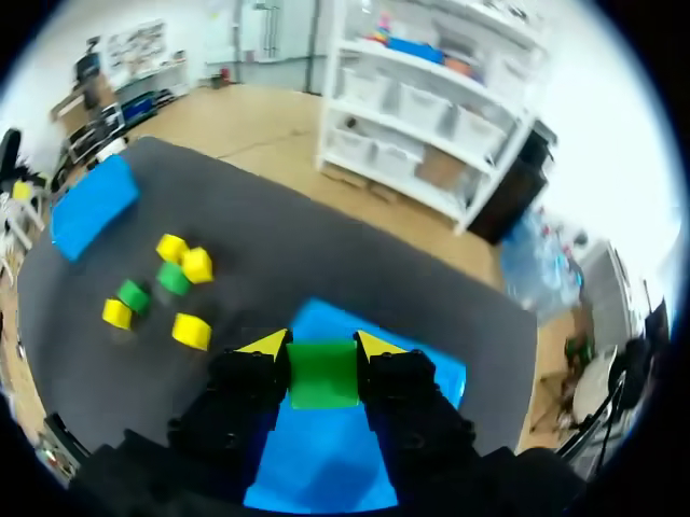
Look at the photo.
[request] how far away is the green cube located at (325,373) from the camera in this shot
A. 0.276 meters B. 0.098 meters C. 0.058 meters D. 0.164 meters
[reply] B
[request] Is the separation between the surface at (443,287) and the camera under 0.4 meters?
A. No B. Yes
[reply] B
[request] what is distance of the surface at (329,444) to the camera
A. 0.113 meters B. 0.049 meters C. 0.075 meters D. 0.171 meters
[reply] D
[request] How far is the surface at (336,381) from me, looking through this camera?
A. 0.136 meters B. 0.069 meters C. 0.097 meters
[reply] C
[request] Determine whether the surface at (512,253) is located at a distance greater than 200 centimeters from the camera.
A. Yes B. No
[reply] B
